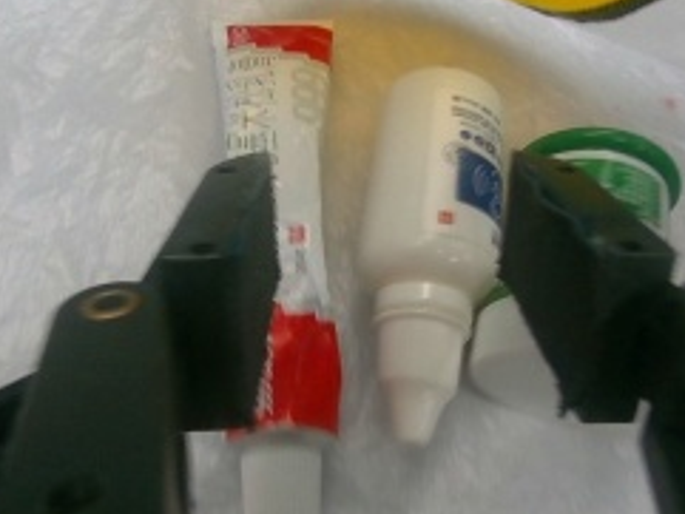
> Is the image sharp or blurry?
Somewhat blurry
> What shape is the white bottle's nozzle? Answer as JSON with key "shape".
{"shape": "tapered cone"}
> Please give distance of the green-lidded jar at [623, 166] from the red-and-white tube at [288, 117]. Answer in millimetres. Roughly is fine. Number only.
75
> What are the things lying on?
They are lying on a white, wrinkled-looking surface.
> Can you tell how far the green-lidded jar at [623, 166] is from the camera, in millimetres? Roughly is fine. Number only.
117
